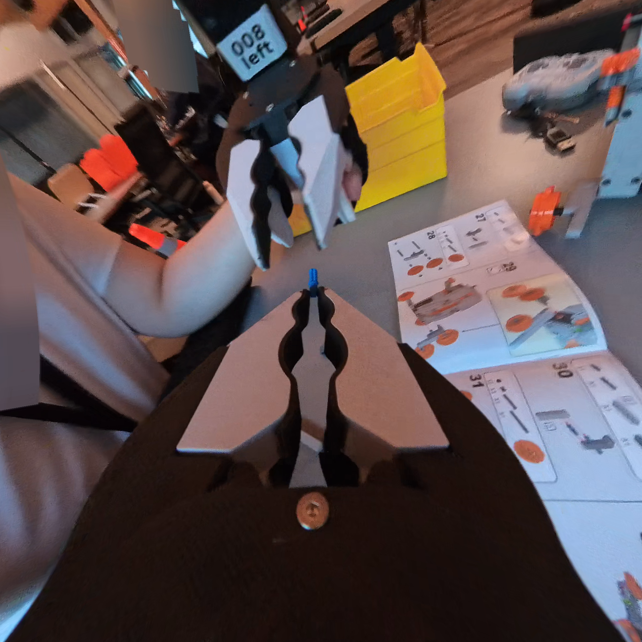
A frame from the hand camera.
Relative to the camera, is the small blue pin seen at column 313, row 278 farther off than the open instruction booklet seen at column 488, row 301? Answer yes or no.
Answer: No
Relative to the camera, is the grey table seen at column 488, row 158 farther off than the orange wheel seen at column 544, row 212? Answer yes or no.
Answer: Yes
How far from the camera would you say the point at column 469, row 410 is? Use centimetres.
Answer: 7.4
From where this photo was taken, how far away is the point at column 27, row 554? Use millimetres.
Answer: 230
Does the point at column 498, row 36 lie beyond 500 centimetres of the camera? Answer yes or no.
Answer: No
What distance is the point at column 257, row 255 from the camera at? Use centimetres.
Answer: 14.6
